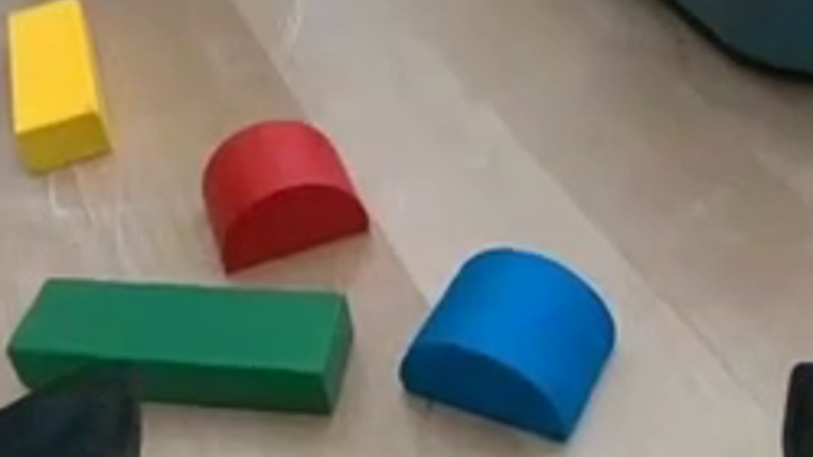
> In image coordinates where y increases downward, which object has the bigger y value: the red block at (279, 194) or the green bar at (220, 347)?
the green bar
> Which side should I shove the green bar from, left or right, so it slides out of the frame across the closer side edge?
right
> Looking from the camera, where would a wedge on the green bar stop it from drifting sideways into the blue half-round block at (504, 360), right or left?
right
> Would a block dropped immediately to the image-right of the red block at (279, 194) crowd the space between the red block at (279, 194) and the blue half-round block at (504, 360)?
yes
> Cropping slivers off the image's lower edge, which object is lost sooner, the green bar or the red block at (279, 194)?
the green bar
